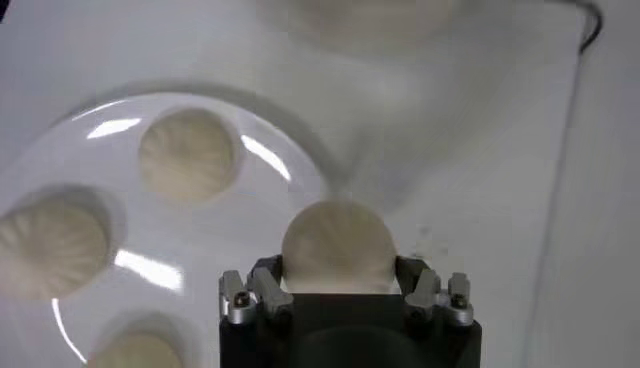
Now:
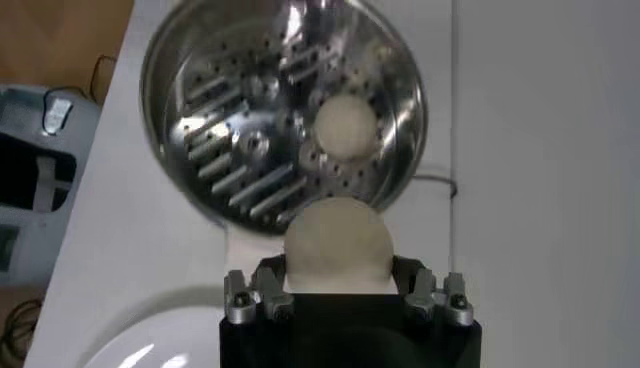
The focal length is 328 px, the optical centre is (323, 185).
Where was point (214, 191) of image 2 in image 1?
out of view
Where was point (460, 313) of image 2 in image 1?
on the gripper
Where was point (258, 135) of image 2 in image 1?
out of view
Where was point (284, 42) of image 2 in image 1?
out of view
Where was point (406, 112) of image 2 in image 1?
out of view
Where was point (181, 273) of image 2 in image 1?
[189, 63]
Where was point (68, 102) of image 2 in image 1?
out of view
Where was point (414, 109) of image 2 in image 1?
out of view
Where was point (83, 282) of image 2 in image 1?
[48, 43]
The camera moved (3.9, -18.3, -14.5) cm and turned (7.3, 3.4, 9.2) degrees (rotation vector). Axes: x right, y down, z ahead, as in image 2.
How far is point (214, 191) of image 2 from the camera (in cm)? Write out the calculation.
Same point in image 1: out of view, so can't triangulate
Depth ≈ 36.5 cm
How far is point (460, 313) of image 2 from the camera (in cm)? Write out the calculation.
Same point in image 1: it moves with the camera, so can't triangulate
Depth ≈ 14.6 cm
